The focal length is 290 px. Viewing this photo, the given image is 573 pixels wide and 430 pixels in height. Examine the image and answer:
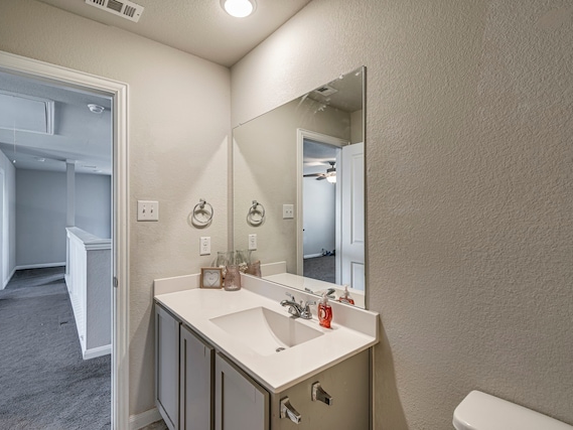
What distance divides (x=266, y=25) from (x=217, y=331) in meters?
1.60

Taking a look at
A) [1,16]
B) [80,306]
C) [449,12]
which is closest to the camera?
[449,12]

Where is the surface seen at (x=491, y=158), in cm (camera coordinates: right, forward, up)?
(61, 90, 17)

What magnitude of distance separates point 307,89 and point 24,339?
347 cm

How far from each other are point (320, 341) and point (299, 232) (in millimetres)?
668

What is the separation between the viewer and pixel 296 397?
0.90 metres

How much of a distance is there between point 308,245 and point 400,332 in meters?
0.65

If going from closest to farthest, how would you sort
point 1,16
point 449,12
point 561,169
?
point 561,169 < point 449,12 < point 1,16

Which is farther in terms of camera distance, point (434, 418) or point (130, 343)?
point (130, 343)

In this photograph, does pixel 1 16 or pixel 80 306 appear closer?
pixel 1 16

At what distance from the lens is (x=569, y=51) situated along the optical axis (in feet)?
2.56

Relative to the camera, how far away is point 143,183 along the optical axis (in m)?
1.68

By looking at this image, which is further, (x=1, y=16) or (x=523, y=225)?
(x=1, y=16)

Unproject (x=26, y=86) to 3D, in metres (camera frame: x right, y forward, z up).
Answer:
(-1.97, 2.12, 0.97)

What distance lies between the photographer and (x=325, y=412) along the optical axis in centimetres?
100

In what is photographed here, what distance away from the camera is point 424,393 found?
104 centimetres

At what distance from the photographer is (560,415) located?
79cm

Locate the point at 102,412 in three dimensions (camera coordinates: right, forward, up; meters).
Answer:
(-1.16, 1.78, -1.24)

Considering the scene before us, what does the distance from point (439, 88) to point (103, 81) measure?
164cm

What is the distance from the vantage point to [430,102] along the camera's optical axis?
1.03 metres

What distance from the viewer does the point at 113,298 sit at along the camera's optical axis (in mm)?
1652

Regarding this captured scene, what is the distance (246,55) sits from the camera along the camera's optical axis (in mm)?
1896

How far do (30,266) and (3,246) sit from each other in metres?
2.22
